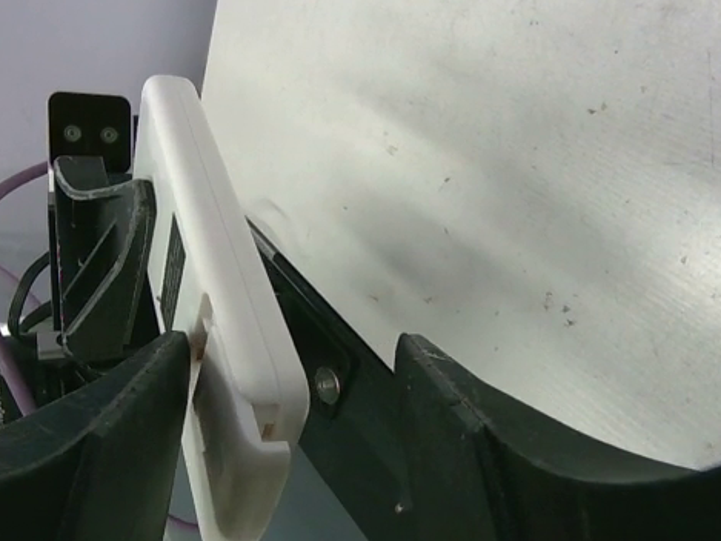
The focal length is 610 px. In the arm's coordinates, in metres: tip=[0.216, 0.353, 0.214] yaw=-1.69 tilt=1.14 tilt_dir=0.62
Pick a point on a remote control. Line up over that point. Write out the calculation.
Remote control: at (217, 302)
Where the gripper would land: (684, 277)
Gap right in the image ≈ -0.008 m
Gap up in the image ≈ 0.011 m, after correcting for the viewing angle (in raw pixels, the point is below the landing spot)
Image right, in the arm's axes = (cos(yaw), sin(yaw)) = (cos(-1.69), sin(-1.69)) = (-0.119, -0.993)
Image up, in the arm's axes = (-sin(yaw), cos(yaw)) = (0.993, -0.119)
Move = gap right × image right + gap up × image up = -0.008 × (-0.119, -0.993) + 0.011 × (0.993, -0.119) = (0.012, 0.007) m
New position = tip + move = (0.216, 0.353) + (0.012, 0.007) = (0.228, 0.360) m
Distance to move = √(0.012² + 0.007²) = 0.014 m
Lined up before the move (within 0.02 m)? 0.014 < 0.02, so yes
